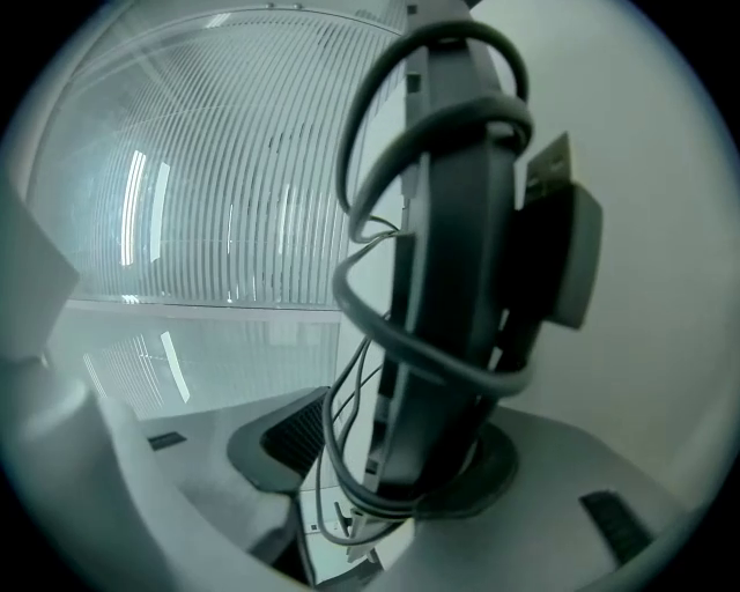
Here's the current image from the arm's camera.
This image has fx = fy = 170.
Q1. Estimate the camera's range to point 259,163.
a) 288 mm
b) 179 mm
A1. a

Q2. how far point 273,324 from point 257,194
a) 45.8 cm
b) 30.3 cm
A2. b

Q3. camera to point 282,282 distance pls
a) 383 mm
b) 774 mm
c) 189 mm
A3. a

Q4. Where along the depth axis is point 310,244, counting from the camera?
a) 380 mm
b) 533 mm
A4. a

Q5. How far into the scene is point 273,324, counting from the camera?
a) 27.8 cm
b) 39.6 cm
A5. b

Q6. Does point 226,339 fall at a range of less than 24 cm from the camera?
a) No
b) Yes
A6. a

